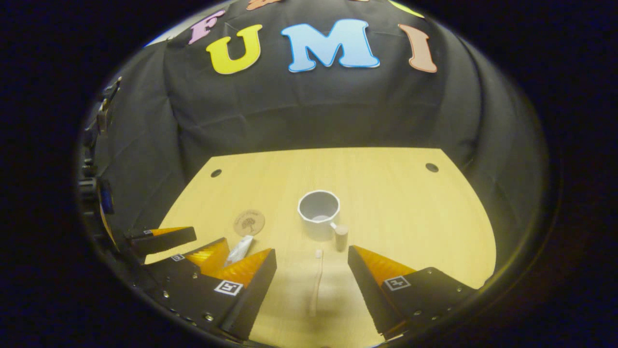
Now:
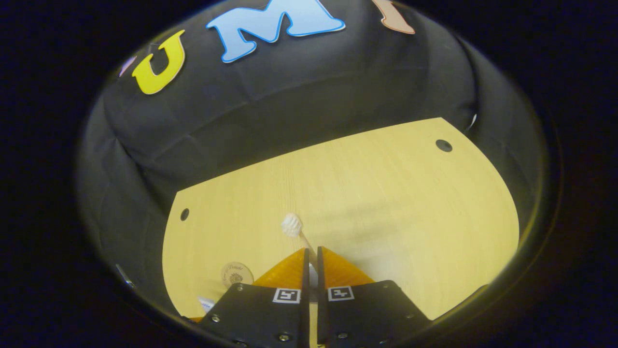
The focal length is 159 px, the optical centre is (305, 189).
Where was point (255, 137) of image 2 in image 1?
[294, 132]
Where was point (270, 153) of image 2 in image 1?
[300, 147]
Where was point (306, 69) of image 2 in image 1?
[345, 93]
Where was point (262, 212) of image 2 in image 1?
[286, 179]
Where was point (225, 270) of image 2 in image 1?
[242, 214]
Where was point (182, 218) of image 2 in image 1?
[212, 175]
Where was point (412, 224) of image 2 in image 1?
[388, 204]
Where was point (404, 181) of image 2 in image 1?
[390, 179]
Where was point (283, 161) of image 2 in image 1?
[310, 153]
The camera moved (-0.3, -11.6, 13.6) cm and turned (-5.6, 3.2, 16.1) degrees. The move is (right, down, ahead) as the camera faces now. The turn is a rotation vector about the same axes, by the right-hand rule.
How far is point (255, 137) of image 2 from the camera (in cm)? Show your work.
Match in image 1: (294, 132)
Lens distortion: too large to triangulate
Estimated depth ≈ 47.0 cm
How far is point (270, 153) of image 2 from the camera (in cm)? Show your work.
Match in image 1: (300, 147)
Lens distortion: too large to triangulate
Estimated depth ≈ 51.9 cm
